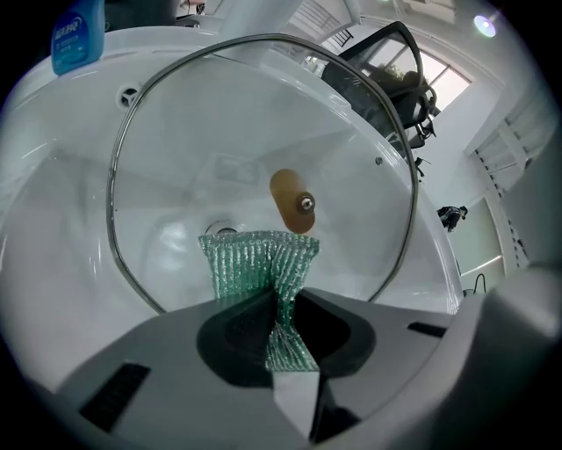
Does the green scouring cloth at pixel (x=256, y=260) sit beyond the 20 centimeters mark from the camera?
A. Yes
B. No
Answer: B
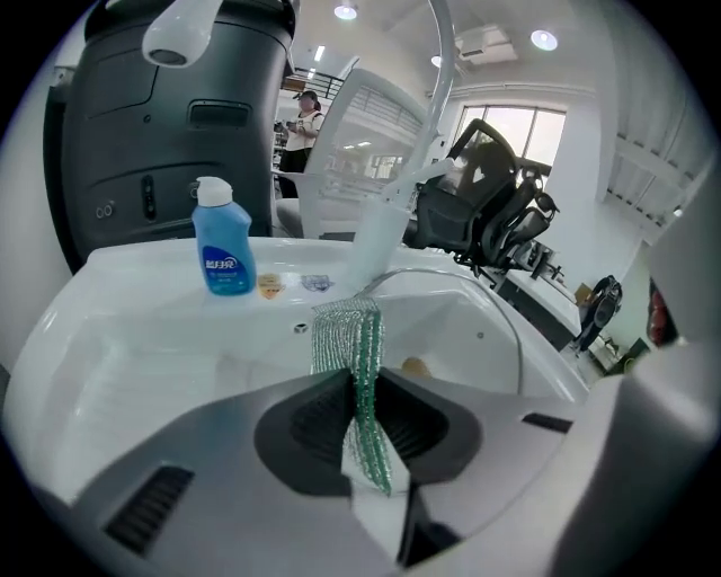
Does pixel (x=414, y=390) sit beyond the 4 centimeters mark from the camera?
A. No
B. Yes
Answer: B
